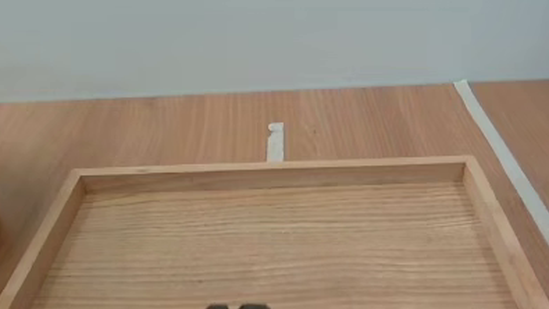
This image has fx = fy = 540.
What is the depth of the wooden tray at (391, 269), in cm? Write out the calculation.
True span ≈ 25.8 cm
Opposite edges: (0, 296), (535, 280)
Apparent span = sqrt((535 - 0)^2 + (296 - 280)^2) = 535 px
Distance = focal length * true span / apparent span = 540 * 25.8 / 535 = 26.0 cm
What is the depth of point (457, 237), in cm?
30.5
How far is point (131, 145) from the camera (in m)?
0.414
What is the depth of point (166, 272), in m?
0.292
